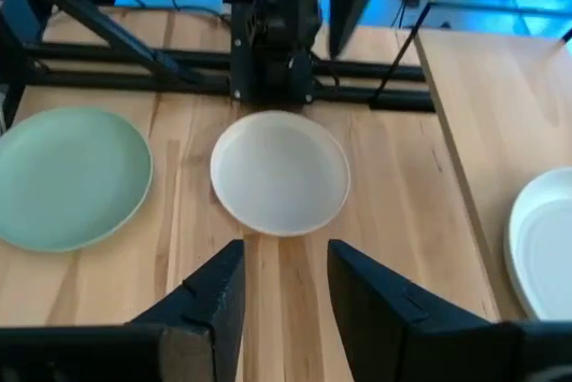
(1) How far is the green plate near x=63, y=175 from me, looking through this camera? Give it in mm. No need to be exact. Digits only.
Solution: 446
(2) Is the target, the green plate near x=63, y=175, left or right of where the fingers are?
Solution: left
(3) how far forward must the claw go to be level with the white plate near x=279, y=161
Give it in mm. No need to be exact. Digits only.
Solution: 377
